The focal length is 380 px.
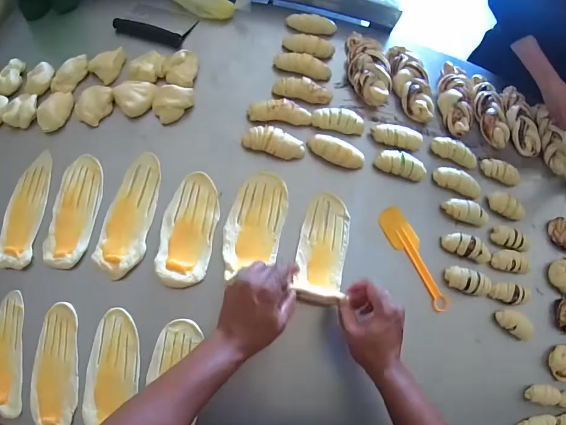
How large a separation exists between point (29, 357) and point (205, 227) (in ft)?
1.166

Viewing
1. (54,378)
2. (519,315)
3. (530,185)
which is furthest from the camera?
(530,185)

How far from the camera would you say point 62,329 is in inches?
18.72

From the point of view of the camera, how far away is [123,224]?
1.770 feet

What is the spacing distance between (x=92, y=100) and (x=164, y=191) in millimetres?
231

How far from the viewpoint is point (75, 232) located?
20.47 inches

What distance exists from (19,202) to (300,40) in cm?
59.1

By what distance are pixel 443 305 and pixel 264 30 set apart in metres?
0.628

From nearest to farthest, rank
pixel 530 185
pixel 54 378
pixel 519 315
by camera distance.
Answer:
pixel 54 378 → pixel 519 315 → pixel 530 185

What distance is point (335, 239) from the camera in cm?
58.1

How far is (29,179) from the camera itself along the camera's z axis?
21.36 inches

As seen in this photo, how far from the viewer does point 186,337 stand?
501mm

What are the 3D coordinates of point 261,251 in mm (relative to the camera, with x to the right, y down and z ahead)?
(-32, 58, 556)

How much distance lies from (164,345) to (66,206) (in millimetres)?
275

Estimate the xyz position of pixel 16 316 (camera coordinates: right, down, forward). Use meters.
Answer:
(-0.426, 0.149, 0.468)

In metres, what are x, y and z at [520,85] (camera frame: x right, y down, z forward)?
(0.555, -0.321, 0.724)

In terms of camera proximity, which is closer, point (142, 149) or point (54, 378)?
point (54, 378)

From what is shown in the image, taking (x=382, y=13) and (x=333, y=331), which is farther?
(x=382, y=13)

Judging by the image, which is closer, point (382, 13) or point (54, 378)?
point (54, 378)

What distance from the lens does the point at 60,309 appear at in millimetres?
482

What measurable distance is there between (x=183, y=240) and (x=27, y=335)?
305 mm

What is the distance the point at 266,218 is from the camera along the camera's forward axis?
22.70 inches

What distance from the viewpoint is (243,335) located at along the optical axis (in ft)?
1.406
